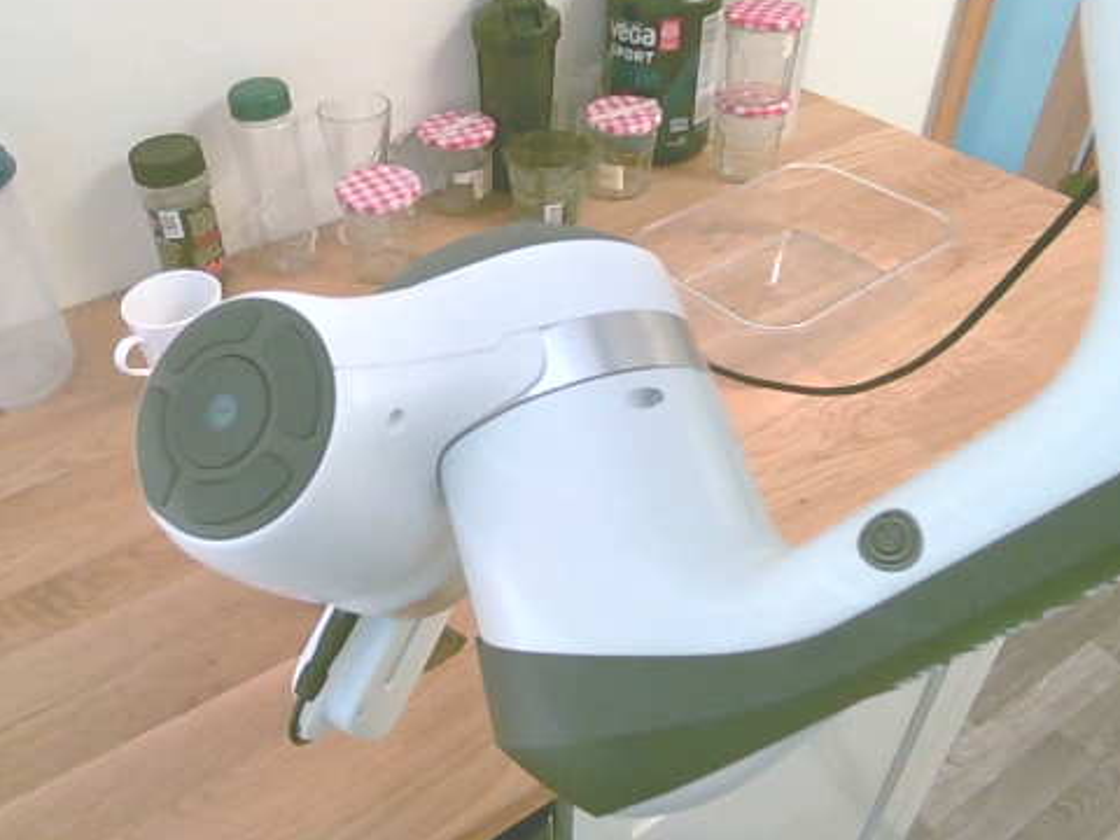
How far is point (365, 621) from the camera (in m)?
0.40
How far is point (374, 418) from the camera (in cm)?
24.9
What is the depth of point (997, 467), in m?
0.19
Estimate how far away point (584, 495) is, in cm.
25.1
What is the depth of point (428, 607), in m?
0.37
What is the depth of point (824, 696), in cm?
21.4
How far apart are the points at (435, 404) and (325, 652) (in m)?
0.18
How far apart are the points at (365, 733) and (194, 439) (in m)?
0.22
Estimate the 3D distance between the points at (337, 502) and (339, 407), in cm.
2.7
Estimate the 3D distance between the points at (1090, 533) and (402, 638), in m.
0.29
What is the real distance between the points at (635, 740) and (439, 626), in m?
0.23
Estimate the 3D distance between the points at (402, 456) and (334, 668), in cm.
17.1
